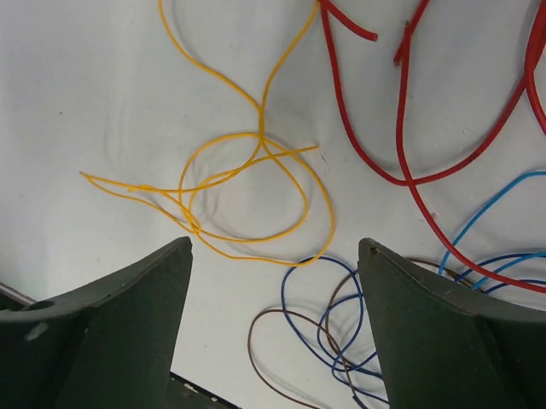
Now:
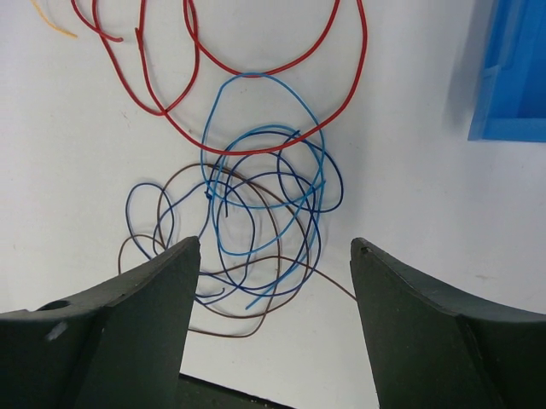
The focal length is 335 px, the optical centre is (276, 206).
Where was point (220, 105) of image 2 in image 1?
[510, 197]
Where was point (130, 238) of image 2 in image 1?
[281, 311]
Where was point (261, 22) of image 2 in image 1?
out of view
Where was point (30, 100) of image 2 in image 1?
[151, 82]
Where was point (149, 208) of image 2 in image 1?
[322, 287]
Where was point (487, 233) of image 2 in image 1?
out of view
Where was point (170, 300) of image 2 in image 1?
on the gripper
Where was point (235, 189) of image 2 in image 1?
hidden
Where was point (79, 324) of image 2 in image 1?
on the gripper
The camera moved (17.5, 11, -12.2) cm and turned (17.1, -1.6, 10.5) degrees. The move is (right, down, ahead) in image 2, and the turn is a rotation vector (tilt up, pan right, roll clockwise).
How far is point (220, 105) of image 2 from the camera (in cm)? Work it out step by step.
Match in image 1: (510, 197)
Lens distortion: small
With the camera's turn undone = (510, 197) rotated by (-17.1, 1.6, -10.5) degrees = (532, 253)
Parallax in x = 532 - 220 = 312 px
Pixels from centre = 532 - 276 = 256 px
Depth = (focal length * move right - pixels from centre * move ahead) / parallax = (335 * 17.5 - 256 * (-12.2)) / 312 = (5862.5 - (-3123.2)) / 312 = 8985.7 / 312 = 28.8 cm
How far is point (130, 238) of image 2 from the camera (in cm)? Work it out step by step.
Match in image 1: (281, 311)
Lens distortion: small
With the camera's turn undone = (281, 311) rotated by (-17.1, 1.6, -10.5) degrees = (324, 432)
Parallax in x = 324 - 130 = 194 px
Pixels from centre = 324 - 276 = 48 px
Depth = (focal length * move right - pixels from centre * move ahead) / parallax = (335 * 17.5 - 48 * (-12.2)) / 194 = (5862.5 - (-585.6)) / 194 = 6448.1 / 194 = 33.2 cm
